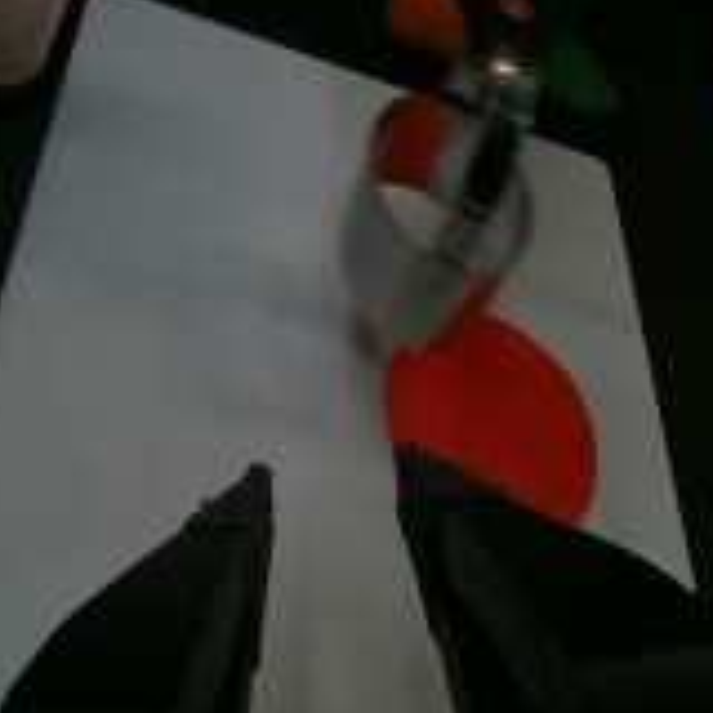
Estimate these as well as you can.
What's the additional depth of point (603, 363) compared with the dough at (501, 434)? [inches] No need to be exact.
2
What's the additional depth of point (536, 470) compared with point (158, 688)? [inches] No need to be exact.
8
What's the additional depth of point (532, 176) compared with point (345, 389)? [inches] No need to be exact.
4
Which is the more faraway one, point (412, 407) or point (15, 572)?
point (412, 407)
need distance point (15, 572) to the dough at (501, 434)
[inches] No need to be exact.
7
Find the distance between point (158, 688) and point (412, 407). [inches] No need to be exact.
8
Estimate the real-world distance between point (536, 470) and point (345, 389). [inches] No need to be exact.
3
